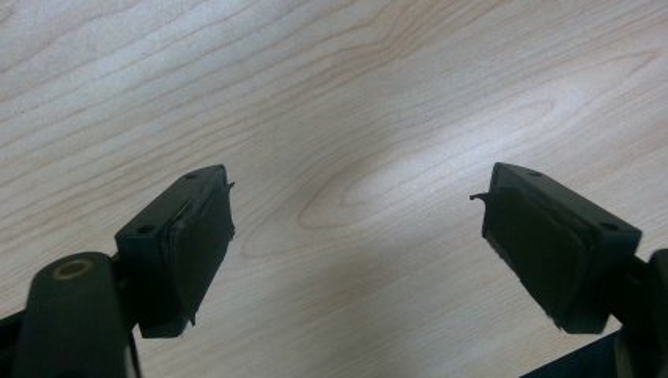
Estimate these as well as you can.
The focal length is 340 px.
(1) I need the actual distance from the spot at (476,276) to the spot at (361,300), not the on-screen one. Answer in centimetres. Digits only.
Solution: 5.8
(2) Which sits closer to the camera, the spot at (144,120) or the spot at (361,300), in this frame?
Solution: spot at (144,120)
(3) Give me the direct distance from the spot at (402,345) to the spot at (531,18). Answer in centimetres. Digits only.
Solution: 16.3
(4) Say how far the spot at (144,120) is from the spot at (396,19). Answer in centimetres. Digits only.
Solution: 11.3
